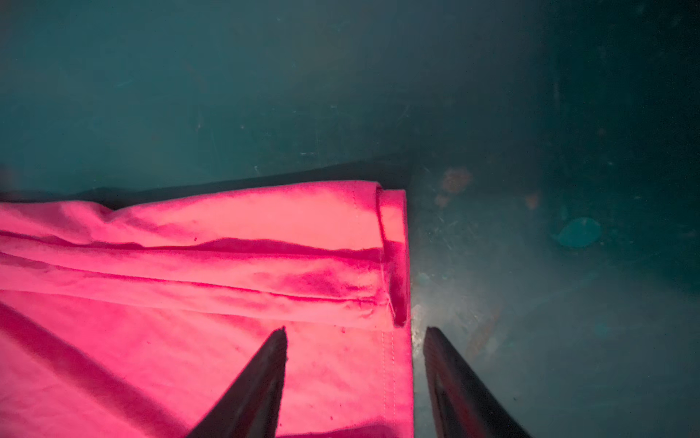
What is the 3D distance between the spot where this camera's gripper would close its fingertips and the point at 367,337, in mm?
75

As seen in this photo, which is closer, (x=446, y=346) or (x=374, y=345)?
(x=446, y=346)

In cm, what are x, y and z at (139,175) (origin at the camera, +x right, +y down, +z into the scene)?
(-15.8, -2.3, 18.3)

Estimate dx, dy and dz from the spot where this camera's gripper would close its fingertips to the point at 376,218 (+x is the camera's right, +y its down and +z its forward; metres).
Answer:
(0.016, -0.046, 0.042)

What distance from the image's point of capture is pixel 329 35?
5.49 inches

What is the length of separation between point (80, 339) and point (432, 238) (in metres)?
0.312

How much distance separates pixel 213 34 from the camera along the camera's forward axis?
0.153 m

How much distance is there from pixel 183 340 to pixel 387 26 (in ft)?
0.828

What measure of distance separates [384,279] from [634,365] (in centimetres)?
14.6

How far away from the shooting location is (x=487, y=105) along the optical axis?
0.129m

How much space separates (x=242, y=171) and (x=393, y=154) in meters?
0.101

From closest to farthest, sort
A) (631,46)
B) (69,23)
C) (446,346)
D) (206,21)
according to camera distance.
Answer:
(446,346)
(631,46)
(206,21)
(69,23)

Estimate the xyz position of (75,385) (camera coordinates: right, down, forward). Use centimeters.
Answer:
(-23.7, 14.3, 21.2)

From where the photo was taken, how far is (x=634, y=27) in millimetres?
112

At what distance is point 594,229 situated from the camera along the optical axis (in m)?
0.129

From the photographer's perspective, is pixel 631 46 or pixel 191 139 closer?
pixel 631 46

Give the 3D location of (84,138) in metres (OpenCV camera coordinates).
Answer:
(-0.204, -0.050, 0.187)

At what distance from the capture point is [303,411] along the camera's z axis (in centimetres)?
18.2

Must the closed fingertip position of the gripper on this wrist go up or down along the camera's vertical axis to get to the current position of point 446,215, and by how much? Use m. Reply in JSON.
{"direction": "up", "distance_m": 0.047}

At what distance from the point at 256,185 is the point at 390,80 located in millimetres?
104

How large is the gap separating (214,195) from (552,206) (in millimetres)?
201

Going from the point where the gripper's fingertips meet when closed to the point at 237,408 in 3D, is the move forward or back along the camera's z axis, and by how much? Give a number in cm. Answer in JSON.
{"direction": "back", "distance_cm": 3.4}

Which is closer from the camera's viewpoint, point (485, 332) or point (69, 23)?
point (485, 332)

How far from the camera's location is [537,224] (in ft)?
0.439

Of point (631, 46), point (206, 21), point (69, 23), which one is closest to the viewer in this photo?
point (631, 46)

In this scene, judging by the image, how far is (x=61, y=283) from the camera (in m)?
0.195

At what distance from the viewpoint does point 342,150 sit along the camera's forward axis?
14.9 centimetres
